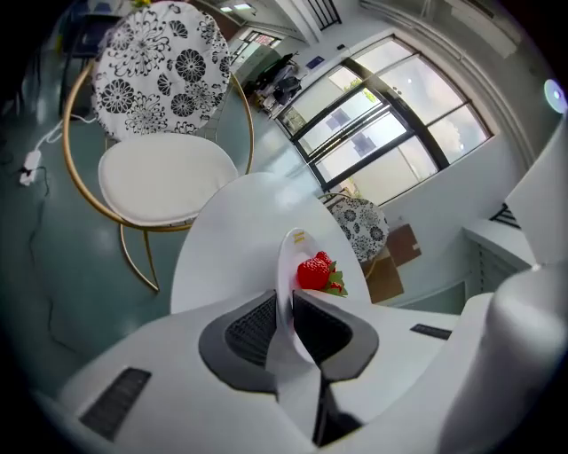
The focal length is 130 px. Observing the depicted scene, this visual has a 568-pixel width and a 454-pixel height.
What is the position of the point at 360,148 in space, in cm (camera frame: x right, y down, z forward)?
(161.0, -164.9, 240.9)

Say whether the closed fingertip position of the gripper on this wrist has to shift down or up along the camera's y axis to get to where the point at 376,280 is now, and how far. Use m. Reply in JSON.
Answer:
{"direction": "down", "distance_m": 0.835}

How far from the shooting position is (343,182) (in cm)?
273.1

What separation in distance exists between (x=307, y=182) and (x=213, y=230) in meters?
2.564

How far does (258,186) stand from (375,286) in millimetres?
2479

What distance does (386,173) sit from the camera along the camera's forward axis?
7.346 feet

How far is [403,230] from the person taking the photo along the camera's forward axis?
76.92 inches

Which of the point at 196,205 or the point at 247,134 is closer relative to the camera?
the point at 196,205

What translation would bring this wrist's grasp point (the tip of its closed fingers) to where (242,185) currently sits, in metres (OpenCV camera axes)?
(-0.062, -0.104, 0.051)

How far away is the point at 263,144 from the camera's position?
6.341 ft

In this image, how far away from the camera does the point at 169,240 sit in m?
0.766

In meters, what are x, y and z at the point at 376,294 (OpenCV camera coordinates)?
(1.518, 1.154, 1.829)

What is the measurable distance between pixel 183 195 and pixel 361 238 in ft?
2.838

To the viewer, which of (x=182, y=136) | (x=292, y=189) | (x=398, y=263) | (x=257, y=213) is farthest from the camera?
(x=398, y=263)

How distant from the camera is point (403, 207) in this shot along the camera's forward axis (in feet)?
6.569

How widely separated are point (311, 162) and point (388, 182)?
5.761ft

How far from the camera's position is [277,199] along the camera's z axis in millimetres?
210

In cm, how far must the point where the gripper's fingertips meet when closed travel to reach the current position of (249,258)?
4.9

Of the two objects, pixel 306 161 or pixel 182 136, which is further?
pixel 306 161

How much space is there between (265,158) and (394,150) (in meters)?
2.558

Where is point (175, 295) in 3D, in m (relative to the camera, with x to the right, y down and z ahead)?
(-0.069, 0.044, 0.064)

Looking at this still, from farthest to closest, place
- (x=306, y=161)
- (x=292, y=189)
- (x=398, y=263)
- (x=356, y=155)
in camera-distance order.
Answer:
1. (x=306, y=161)
2. (x=356, y=155)
3. (x=398, y=263)
4. (x=292, y=189)

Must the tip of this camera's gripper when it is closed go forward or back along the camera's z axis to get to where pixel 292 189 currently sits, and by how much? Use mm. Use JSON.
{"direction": "forward", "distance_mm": 161}

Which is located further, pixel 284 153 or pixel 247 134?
pixel 284 153

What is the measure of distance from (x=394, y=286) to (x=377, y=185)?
194.1cm

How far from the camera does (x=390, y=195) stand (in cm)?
227.9

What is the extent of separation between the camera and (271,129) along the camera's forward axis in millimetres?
2492
